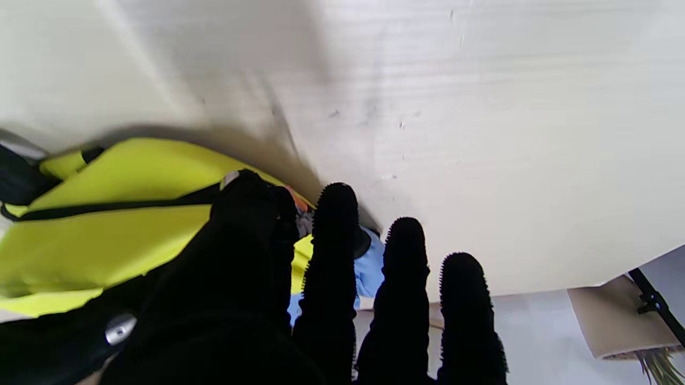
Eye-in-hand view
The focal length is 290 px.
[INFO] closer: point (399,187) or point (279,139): Point (279,139)
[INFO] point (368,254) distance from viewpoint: 27 centimeters
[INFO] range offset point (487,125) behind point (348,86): 3 centimeters
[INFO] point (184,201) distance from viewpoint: 18 centimeters
